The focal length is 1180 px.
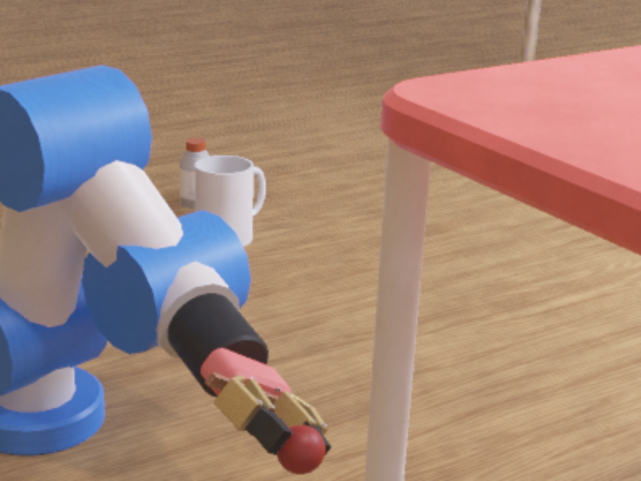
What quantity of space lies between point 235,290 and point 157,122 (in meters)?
1.174

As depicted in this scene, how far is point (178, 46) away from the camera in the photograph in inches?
110.67

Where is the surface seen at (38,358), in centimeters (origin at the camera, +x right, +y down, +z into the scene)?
(-27.3, 11.4, 113.0)

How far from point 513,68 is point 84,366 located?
0.726m

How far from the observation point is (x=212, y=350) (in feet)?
3.277

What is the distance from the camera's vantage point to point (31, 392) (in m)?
1.163

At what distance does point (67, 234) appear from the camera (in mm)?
1072

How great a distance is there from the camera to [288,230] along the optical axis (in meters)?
1.750

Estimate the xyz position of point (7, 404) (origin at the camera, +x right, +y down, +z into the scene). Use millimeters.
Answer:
(-315, 164, 1171)

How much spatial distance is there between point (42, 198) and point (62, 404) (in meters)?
0.273

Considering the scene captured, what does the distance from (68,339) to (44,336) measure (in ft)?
0.095

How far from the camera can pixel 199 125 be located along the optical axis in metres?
2.225

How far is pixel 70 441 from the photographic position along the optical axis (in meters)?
1.169

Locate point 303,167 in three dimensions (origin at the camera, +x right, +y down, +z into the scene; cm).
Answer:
(-2.9, -12.3, 202.0)

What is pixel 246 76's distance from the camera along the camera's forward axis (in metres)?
2.568

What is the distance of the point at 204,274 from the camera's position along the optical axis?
41.88 inches

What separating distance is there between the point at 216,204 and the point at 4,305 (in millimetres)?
567
